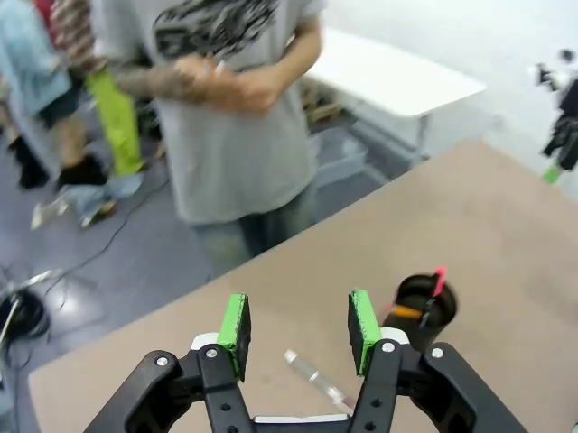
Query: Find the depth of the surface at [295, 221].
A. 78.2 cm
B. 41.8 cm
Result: A
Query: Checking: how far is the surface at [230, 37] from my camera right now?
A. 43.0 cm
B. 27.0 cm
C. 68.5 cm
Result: A
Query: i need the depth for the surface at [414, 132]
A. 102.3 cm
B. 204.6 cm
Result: B
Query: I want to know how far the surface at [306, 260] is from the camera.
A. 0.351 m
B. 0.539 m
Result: B
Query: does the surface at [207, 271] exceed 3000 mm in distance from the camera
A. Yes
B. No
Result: B
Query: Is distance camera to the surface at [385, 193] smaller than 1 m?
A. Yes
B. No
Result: A
